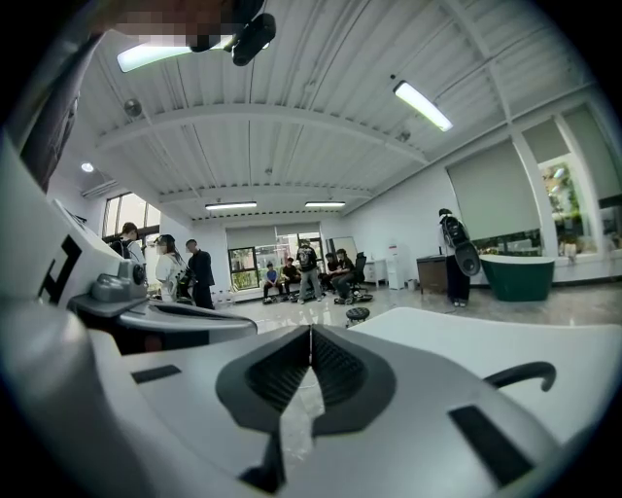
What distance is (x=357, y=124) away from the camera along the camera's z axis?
1.69 meters

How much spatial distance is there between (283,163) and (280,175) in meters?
0.40

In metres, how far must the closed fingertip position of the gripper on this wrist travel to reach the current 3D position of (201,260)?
2.85

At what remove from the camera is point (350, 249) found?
525.5 centimetres

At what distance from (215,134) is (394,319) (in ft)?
9.51

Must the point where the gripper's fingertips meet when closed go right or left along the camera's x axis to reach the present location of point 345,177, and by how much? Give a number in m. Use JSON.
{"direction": "right", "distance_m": 0.813}

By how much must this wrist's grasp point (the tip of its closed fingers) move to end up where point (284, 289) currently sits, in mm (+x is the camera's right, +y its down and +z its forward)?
(-907, 1206, 4556)

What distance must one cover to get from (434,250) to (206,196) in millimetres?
5261

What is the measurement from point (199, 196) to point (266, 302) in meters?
3.17

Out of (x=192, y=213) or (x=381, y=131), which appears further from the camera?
(x=192, y=213)

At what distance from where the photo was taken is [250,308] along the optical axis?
3.64 m

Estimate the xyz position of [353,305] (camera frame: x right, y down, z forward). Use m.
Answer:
(0.843, 1.129, 2.848)

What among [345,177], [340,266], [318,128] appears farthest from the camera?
[340,266]

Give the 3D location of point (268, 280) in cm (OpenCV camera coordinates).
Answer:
(-141.1, 96.4, 459.7)

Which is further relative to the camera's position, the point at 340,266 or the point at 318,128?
the point at 340,266

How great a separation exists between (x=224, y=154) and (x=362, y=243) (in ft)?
15.01

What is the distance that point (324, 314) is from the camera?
2.66 m

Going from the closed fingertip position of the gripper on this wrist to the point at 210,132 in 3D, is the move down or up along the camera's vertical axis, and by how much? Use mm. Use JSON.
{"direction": "up", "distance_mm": 1655}

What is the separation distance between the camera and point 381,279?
4034 mm

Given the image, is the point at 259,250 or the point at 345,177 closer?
the point at 345,177

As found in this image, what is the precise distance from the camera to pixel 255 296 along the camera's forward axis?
4495 mm

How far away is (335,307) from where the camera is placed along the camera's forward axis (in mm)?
2929

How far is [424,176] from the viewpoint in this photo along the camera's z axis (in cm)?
271.8

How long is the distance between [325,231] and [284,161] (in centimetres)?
308.4

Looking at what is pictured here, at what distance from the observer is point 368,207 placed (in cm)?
451.6

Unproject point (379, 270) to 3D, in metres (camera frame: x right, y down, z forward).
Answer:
(1.951, 0.579, 4.011)

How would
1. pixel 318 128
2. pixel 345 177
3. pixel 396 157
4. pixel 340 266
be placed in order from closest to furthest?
pixel 318 128
pixel 396 157
pixel 345 177
pixel 340 266
